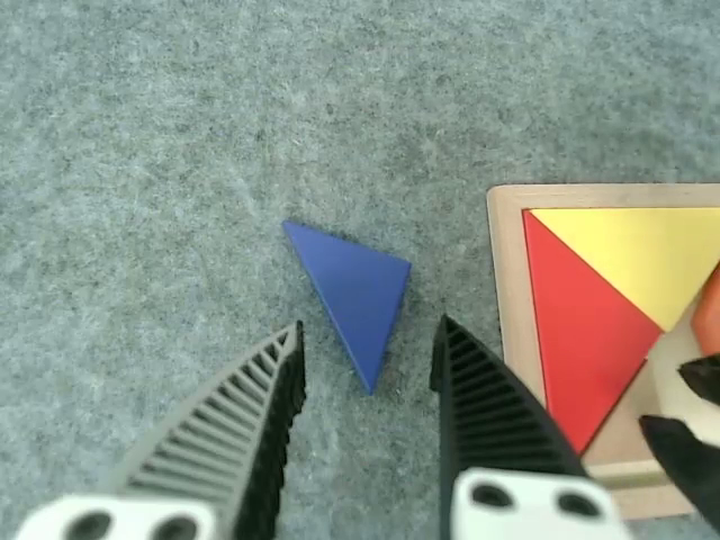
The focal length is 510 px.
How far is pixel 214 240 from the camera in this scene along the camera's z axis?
18.2cm

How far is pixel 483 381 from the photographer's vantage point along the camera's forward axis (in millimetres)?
104

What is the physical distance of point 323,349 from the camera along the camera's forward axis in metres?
0.179

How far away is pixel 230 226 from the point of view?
18.4 cm

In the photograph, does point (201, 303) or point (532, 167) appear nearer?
point (201, 303)

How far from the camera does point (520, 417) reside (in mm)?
93

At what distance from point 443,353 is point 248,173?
0.110 metres

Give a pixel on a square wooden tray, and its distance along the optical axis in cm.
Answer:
(505, 282), 18.8 cm

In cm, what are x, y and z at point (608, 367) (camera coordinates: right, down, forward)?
(9.0, 3.4, 18.3)

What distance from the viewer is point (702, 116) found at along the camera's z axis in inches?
8.85

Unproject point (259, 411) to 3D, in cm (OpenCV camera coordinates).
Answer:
(-1.9, 2.7, 9.7)

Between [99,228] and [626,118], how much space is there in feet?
0.707

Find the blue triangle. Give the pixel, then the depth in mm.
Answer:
[351, 295], 174 mm

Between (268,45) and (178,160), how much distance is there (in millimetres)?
60

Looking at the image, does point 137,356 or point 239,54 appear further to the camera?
point 239,54

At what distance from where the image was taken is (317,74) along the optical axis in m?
0.203

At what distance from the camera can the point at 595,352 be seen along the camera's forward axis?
0.604 ft

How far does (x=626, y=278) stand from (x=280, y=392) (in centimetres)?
14.7
